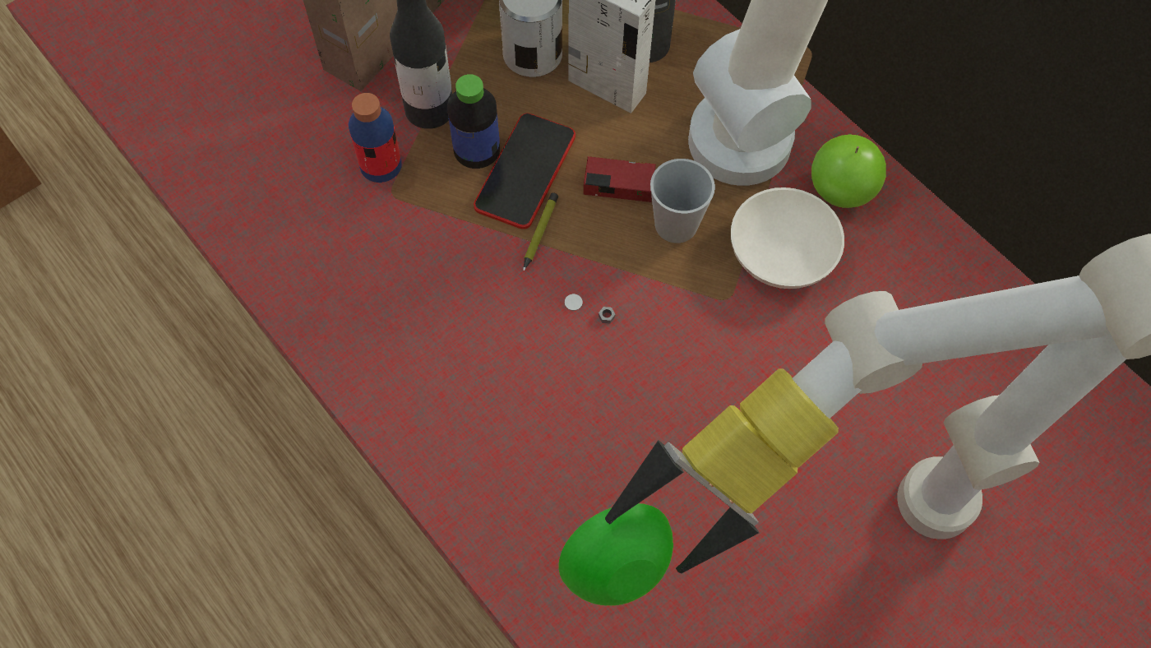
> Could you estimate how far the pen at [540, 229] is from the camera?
roughly 4.5 ft
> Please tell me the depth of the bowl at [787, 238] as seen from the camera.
roughly 4.5 ft
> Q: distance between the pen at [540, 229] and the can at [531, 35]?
roughly 0.8 ft
